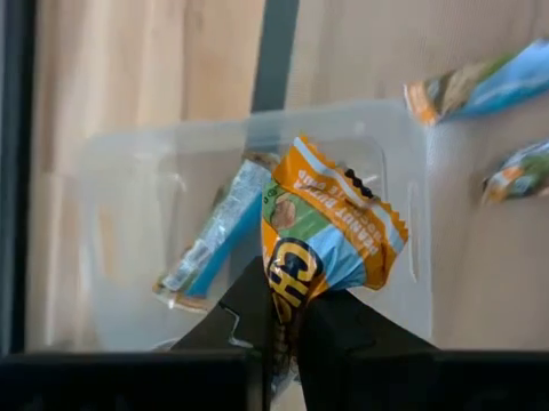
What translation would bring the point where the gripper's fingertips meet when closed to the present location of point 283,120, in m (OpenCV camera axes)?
(0.004, -0.082, 0.160)

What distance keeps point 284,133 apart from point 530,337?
220 millimetres

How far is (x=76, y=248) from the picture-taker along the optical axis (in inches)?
12.08

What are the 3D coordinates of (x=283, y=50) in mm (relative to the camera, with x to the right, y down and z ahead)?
(6, -110, 264)

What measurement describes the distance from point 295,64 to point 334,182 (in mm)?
198

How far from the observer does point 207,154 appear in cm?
28.1

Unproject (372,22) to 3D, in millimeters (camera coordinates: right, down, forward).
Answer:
(65, -123, 253)

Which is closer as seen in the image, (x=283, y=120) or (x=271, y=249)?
(x=271, y=249)

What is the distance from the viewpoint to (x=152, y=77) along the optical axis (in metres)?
0.280

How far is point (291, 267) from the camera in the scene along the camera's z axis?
83 mm

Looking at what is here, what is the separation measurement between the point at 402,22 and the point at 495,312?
0.207 m

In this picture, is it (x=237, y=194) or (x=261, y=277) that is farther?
(x=237, y=194)

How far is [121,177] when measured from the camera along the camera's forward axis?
0.293 m

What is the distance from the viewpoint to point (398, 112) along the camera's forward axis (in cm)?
25.8

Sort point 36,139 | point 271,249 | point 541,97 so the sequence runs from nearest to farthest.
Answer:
point 271,249, point 541,97, point 36,139

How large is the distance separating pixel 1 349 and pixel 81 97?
0.781 ft

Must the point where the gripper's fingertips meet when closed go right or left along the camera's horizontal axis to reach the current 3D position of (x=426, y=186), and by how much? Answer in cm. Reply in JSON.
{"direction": "right", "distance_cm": 10.1}

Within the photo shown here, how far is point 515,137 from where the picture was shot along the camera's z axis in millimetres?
250

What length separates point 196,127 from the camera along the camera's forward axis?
0.917 ft

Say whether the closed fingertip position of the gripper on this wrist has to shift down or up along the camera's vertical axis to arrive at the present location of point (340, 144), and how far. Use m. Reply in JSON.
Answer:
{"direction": "up", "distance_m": 0.063}

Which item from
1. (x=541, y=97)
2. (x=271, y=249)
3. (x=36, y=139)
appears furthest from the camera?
(x=36, y=139)

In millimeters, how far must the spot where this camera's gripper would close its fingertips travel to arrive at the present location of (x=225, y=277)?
188

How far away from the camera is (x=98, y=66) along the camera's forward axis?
285 millimetres

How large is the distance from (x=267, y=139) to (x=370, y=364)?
0.234 metres

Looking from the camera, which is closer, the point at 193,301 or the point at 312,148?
the point at 312,148

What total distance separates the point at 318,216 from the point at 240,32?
0.224m

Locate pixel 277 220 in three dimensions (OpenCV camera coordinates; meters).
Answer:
(0.000, 0.004, 0.088)
